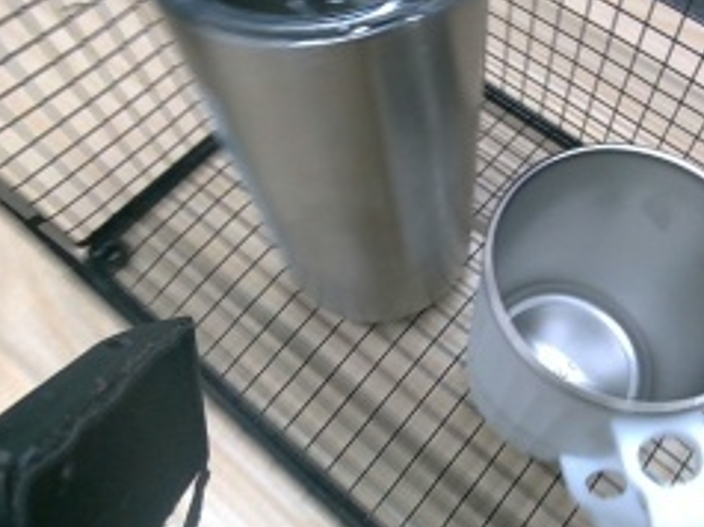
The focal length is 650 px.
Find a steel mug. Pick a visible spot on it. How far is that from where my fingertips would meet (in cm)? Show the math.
Where the fingertips would meet: pixel (499, 333), depth: about 11.2 cm
Steel mug: pixel (622, 309), depth: about 27.8 cm
Forward = object depth - fingertip depth = 27.8 - 11.2 = 16.6 cm
Right of the fingertips: about 6.6 cm
Down from the fingertips: about -0.1 cm
Total distance = sqrt(forward^2 + right^2 + down^2) = sqrt(16.6^2 + 6.6^2 + (-0.1)^2) = 17.9 cm
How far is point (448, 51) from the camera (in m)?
0.16
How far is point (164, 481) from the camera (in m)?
0.08
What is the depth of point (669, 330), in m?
0.26
